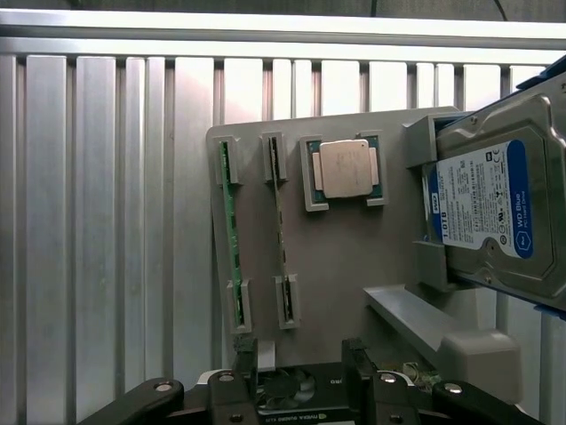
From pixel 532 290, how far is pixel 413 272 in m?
0.12

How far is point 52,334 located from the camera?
0.901 ft

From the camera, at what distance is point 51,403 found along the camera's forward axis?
0.27 m

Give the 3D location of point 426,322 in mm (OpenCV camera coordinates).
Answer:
(83, 64, 201)

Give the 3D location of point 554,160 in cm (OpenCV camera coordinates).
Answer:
(11.7, -2.2, 14.9)

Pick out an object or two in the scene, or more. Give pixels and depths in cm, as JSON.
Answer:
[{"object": "square silver processor", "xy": [348, 169], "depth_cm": 26.8}, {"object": "blue-labelled hard drive", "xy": [489, 208], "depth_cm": 19.6}]

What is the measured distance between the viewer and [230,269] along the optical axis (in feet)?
0.91

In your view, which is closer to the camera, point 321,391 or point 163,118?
point 321,391

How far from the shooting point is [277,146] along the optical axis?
0.856 feet

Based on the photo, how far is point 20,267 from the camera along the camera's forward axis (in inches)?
10.80

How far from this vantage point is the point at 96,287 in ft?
0.91

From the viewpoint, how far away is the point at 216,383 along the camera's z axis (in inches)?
3.77

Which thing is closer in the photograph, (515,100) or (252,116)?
(515,100)

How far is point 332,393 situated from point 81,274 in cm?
21.1

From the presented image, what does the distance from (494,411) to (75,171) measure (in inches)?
11.88

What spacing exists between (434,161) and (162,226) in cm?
21.3

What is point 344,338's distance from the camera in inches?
11.08

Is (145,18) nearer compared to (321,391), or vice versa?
(321,391)
